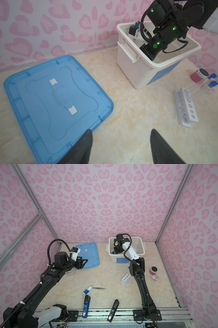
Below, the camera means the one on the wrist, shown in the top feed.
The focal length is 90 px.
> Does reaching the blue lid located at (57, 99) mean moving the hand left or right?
left
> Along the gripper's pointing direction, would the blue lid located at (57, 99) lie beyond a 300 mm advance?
no
